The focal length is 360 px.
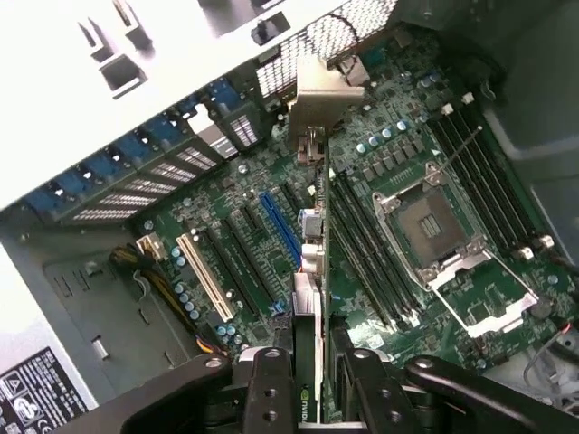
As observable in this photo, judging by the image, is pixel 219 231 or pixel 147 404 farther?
pixel 219 231

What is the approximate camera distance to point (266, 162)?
31.9 centimetres

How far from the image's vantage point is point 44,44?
0.335 metres

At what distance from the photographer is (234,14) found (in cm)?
33.0

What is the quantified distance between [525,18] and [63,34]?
1.263 feet

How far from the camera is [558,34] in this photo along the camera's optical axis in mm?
213

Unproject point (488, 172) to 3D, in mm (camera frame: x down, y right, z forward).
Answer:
(-44, 177, 313)

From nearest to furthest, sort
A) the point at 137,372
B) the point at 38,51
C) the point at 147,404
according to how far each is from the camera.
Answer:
the point at 147,404, the point at 137,372, the point at 38,51

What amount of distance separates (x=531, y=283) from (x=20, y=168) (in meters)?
0.387

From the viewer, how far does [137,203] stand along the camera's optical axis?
11.21 inches

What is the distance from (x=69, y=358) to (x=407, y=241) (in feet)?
0.861

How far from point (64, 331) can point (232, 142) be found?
6.49 inches

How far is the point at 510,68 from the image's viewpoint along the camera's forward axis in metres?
0.263

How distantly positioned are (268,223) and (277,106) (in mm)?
101

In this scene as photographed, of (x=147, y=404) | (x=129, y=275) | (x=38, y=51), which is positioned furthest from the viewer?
(x=38, y=51)

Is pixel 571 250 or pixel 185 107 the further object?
pixel 571 250

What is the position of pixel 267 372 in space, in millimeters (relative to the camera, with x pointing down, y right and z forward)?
(40, -6, 95)

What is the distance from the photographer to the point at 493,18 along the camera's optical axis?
0.825 ft

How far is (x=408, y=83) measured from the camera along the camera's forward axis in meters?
0.316

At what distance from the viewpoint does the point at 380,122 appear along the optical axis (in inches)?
12.42

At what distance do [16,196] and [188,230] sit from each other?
155 mm

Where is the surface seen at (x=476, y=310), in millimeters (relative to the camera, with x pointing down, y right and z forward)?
(81, 169, 319)

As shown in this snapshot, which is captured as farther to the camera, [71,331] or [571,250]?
[571,250]
